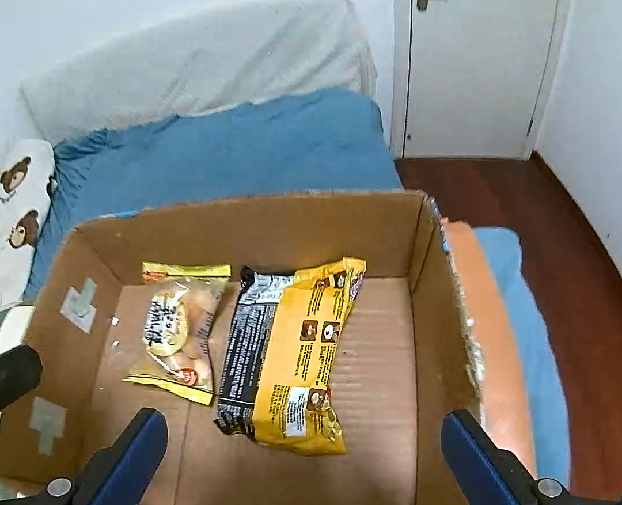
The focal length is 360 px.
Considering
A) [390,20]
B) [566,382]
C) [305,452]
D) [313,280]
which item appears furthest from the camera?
[390,20]

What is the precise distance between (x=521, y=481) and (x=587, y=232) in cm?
191.5

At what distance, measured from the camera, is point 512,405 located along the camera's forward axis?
21.4 cm

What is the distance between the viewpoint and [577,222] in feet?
4.769

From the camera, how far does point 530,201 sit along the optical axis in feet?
5.129

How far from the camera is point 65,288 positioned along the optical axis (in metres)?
0.283

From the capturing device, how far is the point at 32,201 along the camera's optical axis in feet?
3.272

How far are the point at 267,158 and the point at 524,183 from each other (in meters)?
1.404

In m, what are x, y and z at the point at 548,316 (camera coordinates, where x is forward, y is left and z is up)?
(1.145, -0.925, -0.208)

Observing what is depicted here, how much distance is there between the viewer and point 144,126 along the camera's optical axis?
4.377ft

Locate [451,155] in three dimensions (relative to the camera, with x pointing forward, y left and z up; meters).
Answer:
(1.789, -0.754, 0.547)

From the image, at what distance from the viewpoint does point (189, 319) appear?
27.4 cm

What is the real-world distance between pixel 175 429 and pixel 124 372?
0.085 metres

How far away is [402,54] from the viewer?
53.10 inches

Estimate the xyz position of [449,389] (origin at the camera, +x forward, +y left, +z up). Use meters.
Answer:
(0.182, -0.080, -0.076)

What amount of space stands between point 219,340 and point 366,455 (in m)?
0.159

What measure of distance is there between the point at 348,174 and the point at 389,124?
806 mm

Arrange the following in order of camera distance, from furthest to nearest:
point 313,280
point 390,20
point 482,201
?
point 482,201 > point 390,20 > point 313,280

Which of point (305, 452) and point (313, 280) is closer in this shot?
point (305, 452)

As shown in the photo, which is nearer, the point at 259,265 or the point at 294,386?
the point at 294,386

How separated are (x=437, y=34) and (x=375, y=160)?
805mm

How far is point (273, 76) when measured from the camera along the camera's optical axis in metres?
1.325
